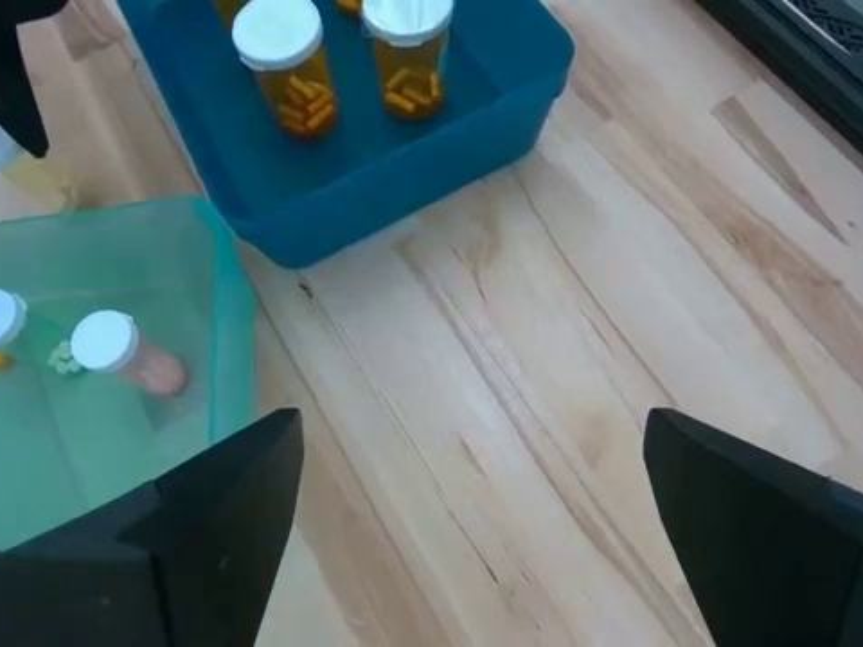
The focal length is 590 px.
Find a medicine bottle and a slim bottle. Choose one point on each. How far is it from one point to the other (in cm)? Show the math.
Medicine bottle: at (279, 33), depth: about 28.9 cm
Slim bottle: at (110, 347), depth: about 24.0 cm
Difference across the image: about 16.6 cm
Depth difference = 28.9 - 24.0 = 4.9 cm
Distance = sqrt(difference across the image^2 + depth difference^2) = sqrt(16.6^2 + 4.9^2) = 17.3 cm
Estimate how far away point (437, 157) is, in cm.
28.0
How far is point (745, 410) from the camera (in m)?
0.277
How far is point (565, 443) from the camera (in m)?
0.276
